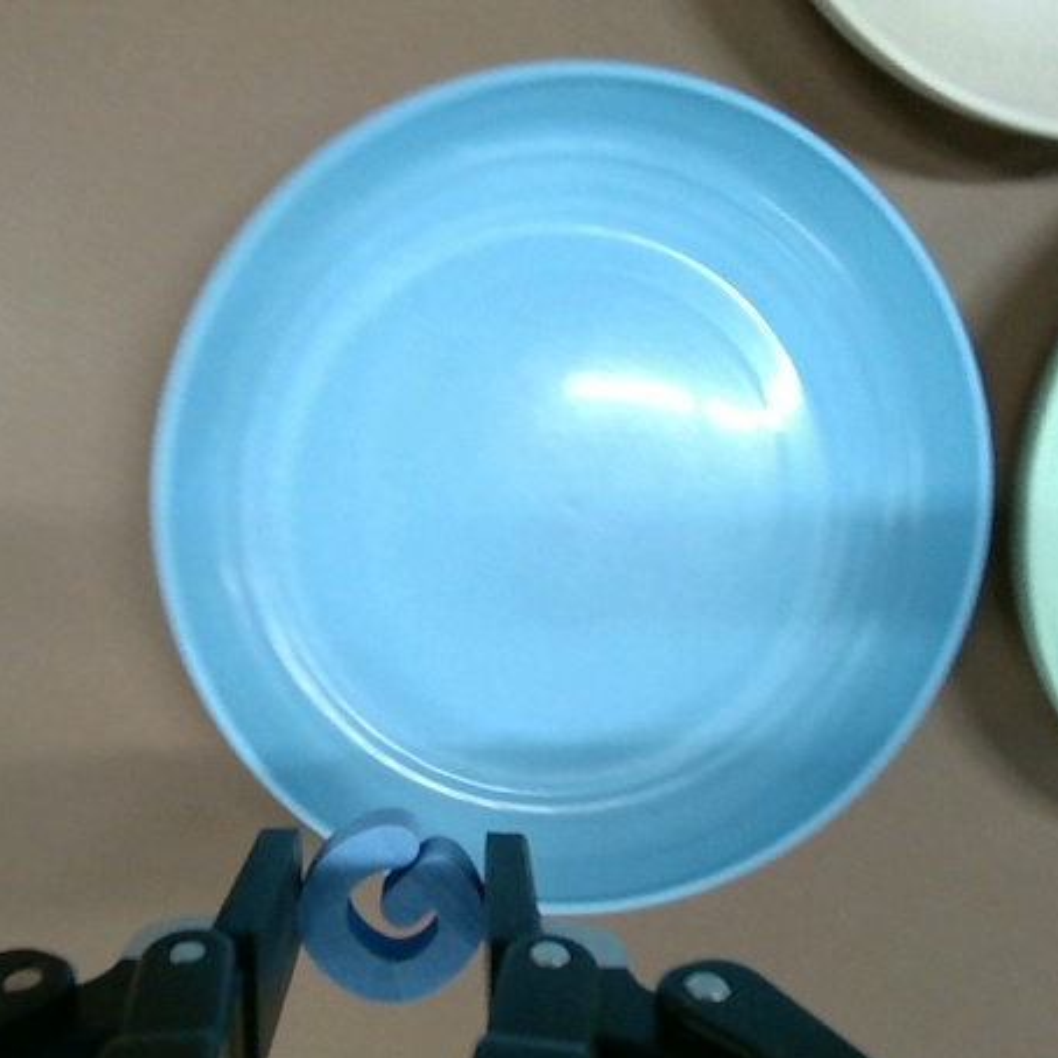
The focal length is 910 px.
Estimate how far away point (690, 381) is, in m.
0.227
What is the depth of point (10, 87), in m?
0.212
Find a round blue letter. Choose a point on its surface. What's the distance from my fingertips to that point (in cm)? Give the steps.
Where the fingertips would meet: pixel (391, 910), depth ~ 16.4 cm
Round blue letter: pixel (390, 905), depth ~ 15.3 cm
Forward = object depth - fingertip depth = 15.3 - 16.4 = -1.1 cm
Right of the fingertips ~ 0.1 cm
Down from the fingertips ~ -0.5 cm
Distance = sqrt(forward**2 + right**2 + down**2) = sqrt((-1.1)**2 + 0.1**2 + (-0.5)**2) = 1.2 cm
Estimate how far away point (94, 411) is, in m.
0.223
